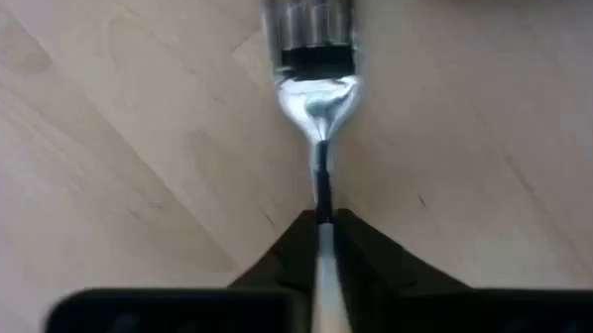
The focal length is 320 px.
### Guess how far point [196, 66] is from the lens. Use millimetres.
around 95 millimetres

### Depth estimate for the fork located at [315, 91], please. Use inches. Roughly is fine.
around 3 inches

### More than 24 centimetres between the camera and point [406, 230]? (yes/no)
no

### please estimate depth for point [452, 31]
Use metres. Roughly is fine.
around 0.08 metres

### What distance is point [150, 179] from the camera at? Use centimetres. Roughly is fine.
around 11 centimetres

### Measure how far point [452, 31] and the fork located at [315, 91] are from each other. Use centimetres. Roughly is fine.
around 4 centimetres

